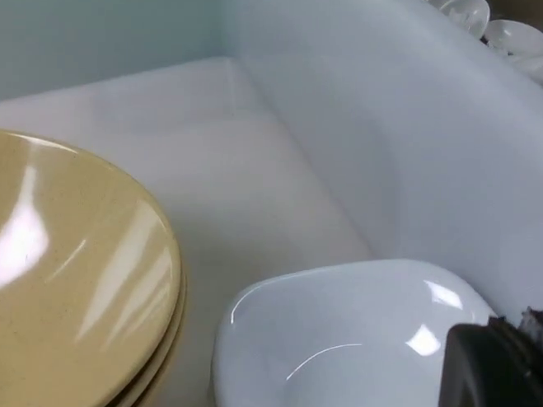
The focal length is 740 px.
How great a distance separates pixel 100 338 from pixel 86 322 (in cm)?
2.1

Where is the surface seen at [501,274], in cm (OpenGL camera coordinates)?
(10.0, -3.1, -33.3)

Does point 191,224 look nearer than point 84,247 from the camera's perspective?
No

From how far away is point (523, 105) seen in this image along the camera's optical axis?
0.999 ft

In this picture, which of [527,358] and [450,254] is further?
[450,254]

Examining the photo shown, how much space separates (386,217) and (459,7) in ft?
0.919

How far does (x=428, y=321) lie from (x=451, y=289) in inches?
0.70

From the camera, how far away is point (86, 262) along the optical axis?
35.8 centimetres

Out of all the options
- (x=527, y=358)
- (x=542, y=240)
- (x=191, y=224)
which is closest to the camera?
(x=527, y=358)

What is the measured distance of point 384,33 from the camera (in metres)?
0.382

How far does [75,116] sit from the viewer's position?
57.5 cm

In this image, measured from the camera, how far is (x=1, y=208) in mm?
379

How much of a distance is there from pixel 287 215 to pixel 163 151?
114 mm

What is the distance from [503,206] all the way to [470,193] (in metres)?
0.024

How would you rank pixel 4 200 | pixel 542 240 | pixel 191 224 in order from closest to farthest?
pixel 542 240 < pixel 4 200 < pixel 191 224

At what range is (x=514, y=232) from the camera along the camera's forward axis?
0.317 meters

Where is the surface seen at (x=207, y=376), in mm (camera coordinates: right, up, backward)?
(-34, -90, -389)

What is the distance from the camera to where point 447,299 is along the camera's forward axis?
33.4cm

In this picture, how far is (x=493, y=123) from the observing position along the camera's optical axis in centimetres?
31.4

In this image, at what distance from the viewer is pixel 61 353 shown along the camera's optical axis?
33.8 cm

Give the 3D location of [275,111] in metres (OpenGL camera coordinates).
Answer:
(0.003, 0.069, -0.559)

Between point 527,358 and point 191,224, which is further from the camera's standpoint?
point 191,224

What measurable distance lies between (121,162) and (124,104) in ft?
0.254
